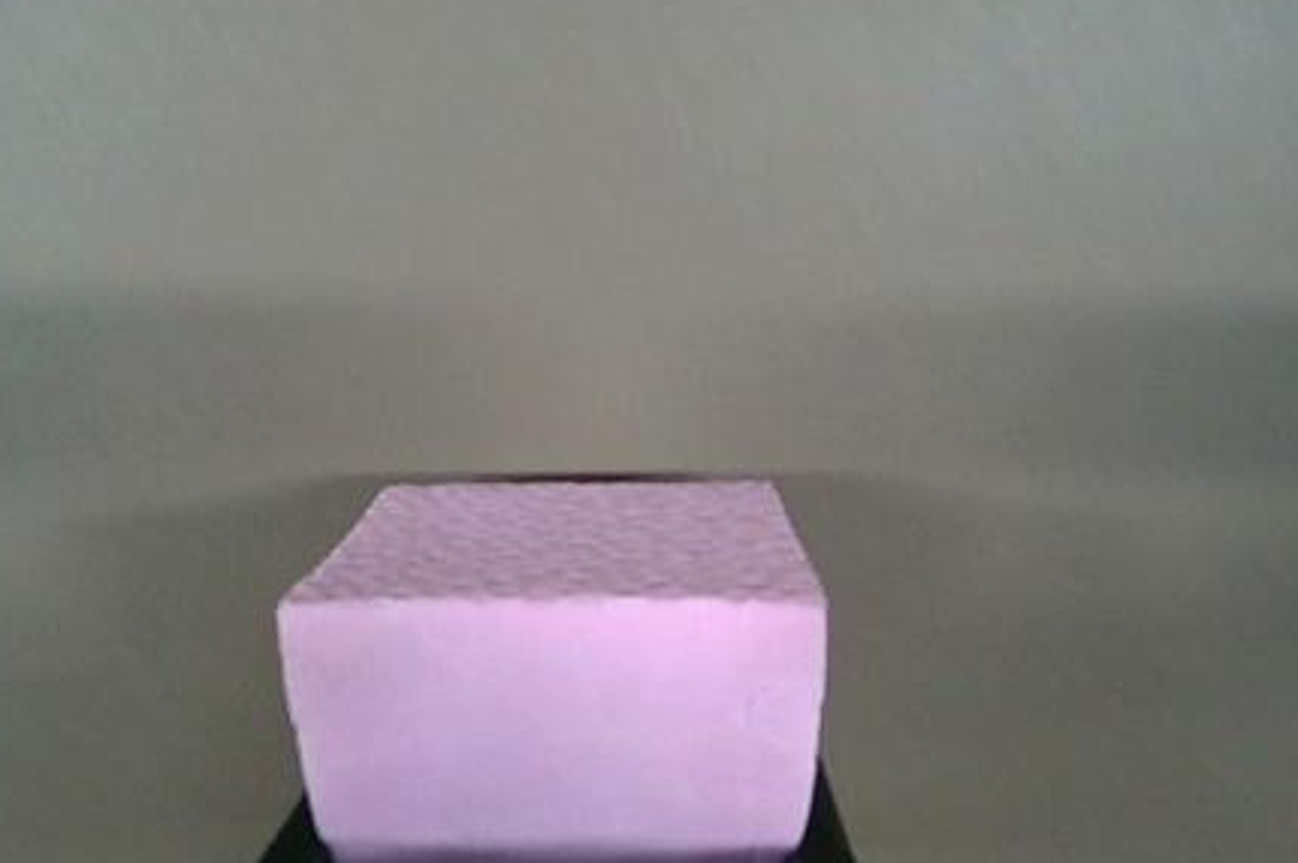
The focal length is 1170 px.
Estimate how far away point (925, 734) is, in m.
0.213
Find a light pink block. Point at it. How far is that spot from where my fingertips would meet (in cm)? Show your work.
Where the fingertips would meet: at (575, 847), depth ~ 16.4 cm
Light pink block: at (535, 665), depth ~ 12.3 cm
Ahead = object depth - fingertip depth = 12.3 - 16.4 = -4.1 cm
Right of the fingertips ~ -0.2 cm
Down from the fingertips ~ -3.5 cm
Total distance = sqrt(ahead**2 + right**2 + down**2) = sqrt((-4.1)**2 + (-0.2)**2 + (-3.5)**2) = 5.4 cm
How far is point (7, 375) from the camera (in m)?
0.195
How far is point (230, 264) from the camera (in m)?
0.193
